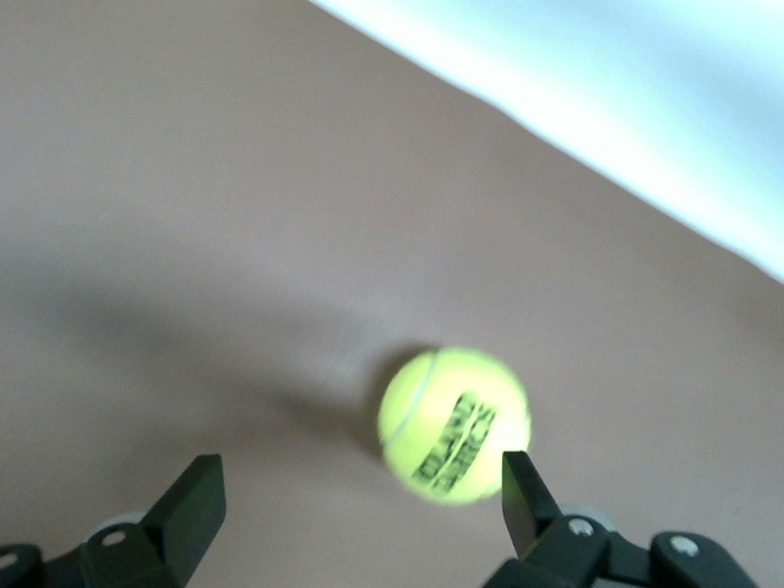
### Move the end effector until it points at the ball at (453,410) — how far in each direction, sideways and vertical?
right by 3.4 centimeters, up by 1.2 centimeters

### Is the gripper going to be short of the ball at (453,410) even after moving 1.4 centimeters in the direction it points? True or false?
true

